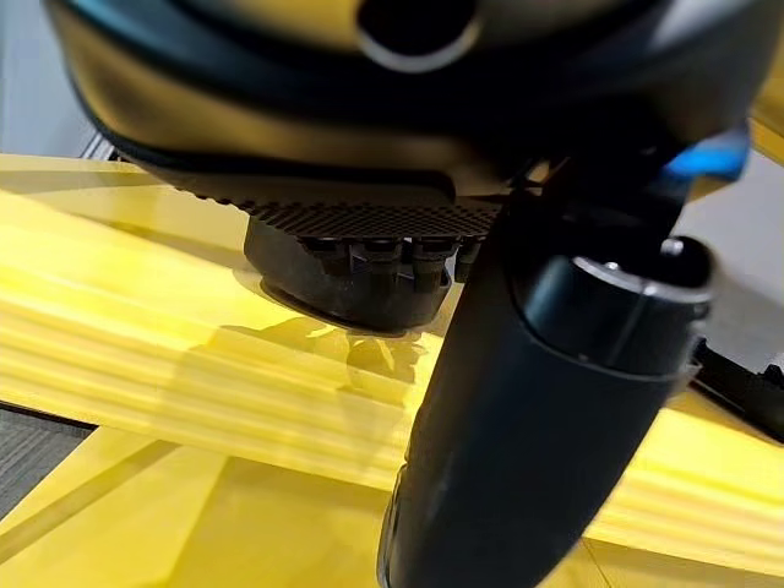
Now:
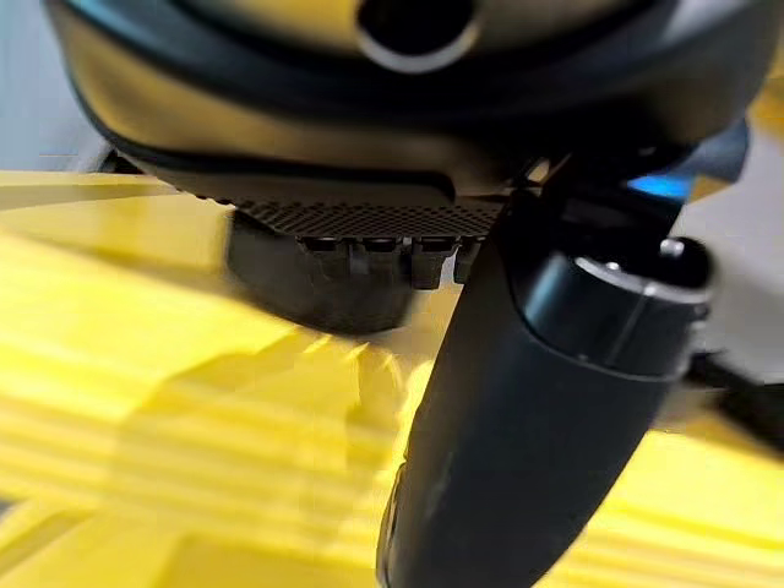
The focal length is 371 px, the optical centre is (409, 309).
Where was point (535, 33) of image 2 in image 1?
on the gripper
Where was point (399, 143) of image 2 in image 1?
on the gripper
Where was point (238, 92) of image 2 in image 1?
on the gripper
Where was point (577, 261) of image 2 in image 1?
on the gripper
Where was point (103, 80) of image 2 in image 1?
on the gripper
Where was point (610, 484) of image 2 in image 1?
on the gripper
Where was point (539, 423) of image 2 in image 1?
on the gripper
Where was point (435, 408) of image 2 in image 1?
on the gripper
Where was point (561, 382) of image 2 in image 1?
on the gripper
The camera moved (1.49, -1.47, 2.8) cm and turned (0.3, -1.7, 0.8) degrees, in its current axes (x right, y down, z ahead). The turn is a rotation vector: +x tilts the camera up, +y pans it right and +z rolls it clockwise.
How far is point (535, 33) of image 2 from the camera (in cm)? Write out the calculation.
Same point in image 1: it moves with the camera, so can't triangulate
Estimated depth ≈ 4.1 cm
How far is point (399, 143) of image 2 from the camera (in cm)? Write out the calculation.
Same point in image 1: it moves with the camera, so can't triangulate
Estimated depth ≈ 5.1 cm
